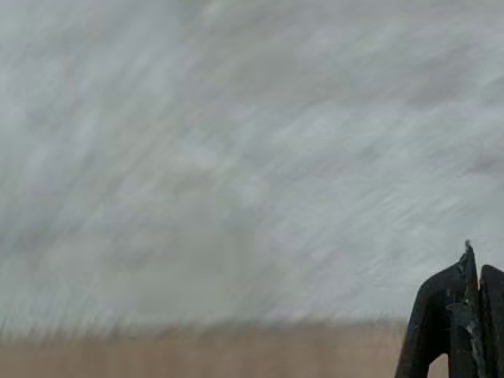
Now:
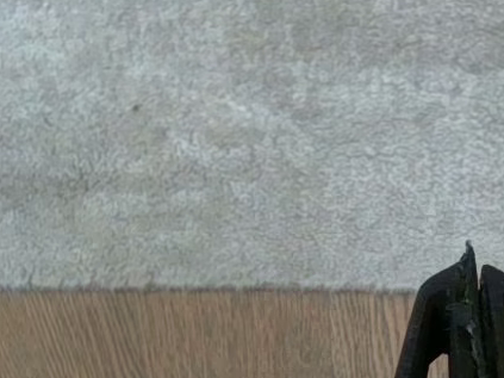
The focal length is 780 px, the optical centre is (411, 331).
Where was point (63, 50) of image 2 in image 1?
[16, 108]
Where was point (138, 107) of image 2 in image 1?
[93, 159]
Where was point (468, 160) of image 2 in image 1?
[415, 191]
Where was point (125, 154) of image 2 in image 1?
[83, 204]
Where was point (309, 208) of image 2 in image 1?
[264, 246]
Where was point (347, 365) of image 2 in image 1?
out of view
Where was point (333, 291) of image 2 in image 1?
[294, 325]
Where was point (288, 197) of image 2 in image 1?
[243, 237]
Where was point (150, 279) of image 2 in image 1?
[116, 323]
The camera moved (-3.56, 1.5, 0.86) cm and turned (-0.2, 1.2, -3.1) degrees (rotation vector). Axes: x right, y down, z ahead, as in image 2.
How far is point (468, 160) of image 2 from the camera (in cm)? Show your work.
Match in image 1: (415, 191)
Lens distortion: small
Corrected for the turn = (415, 191) rotated by (0.2, -1.2, 3.1) degrees = (406, 188)
Shift in x = 406 - 468 = -62 px
Pixels from centre = 406 - 411 = -5 px
Depth = (focal length × move right - pixels from centre × move ahead) / shift = (780 × (-3.56) - (-5) × 0.86) / (-62) = (-2776.8 - (-4.3)) / (-62) = -2772.5 / (-62) = 44.7 cm
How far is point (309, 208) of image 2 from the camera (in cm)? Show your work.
Match in image 1: (264, 246)
Lens distortion: small
Corrected for the turn = (264, 246) rotated by (0.2, -1.2, 3.1) degrees = (252, 235)
Shift in x = 252 - 309 = -57 px
Pixels from centre = 252 - 411 = -159 px
Depth = (focal length × move right - pixels from centre × move ahead) / shift = (780 × (-3.56) - (-159) × 0.86) / (-57) = (-2776.8 - (-136.74)) / (-57) = -2640.06 / (-57) = 46.3 cm
